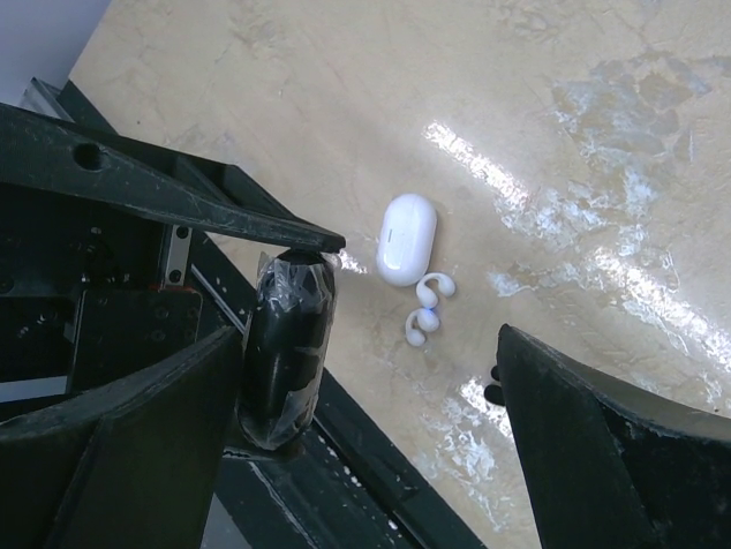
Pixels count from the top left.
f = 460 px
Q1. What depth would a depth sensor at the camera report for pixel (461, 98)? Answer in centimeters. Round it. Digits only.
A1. 34

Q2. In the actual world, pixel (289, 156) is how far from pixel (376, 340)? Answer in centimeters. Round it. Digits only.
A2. 18

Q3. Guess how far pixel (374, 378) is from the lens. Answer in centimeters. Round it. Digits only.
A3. 34

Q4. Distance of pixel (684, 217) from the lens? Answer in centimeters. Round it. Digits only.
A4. 27

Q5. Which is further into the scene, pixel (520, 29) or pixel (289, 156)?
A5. pixel (289, 156)

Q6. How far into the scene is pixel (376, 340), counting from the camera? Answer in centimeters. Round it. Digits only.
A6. 34

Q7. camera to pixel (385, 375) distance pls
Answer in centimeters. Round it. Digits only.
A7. 34

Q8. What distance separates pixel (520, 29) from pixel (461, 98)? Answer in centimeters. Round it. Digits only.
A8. 6

